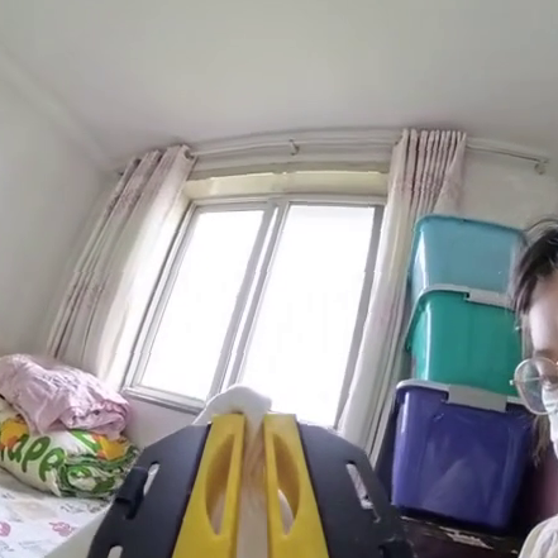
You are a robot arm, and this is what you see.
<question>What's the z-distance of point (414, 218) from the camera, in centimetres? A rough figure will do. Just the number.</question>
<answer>263</answer>
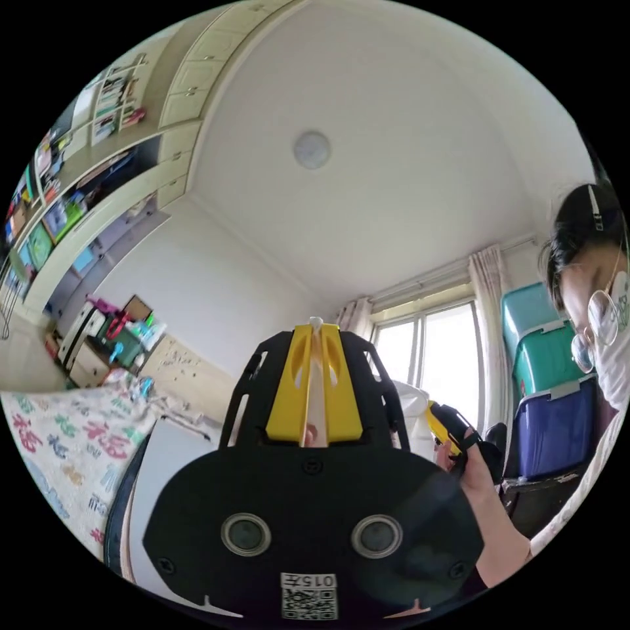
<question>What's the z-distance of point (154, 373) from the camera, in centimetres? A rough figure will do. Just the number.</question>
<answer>219</answer>
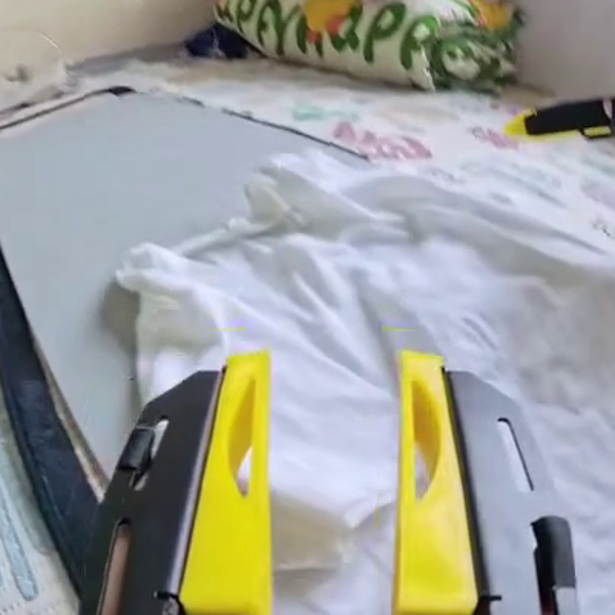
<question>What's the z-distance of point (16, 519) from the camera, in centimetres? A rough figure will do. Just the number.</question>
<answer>30</answer>
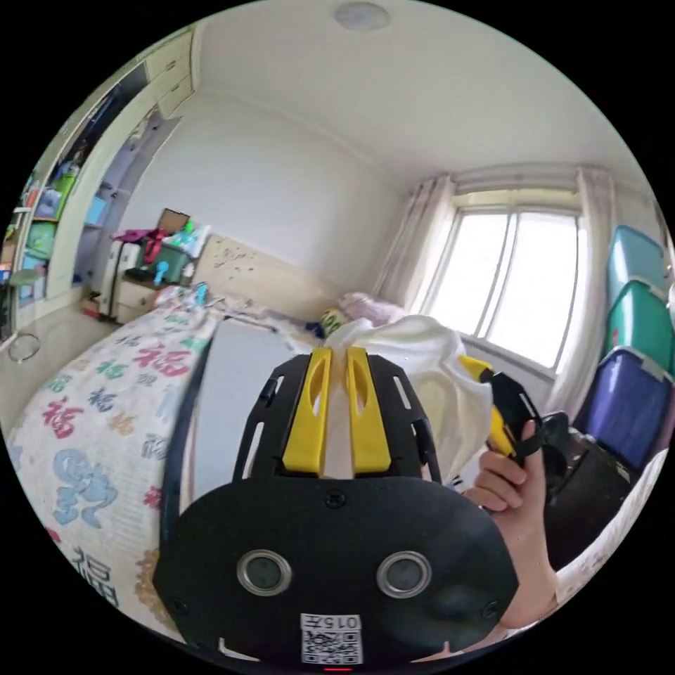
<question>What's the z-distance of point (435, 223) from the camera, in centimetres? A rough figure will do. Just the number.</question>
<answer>265</answer>
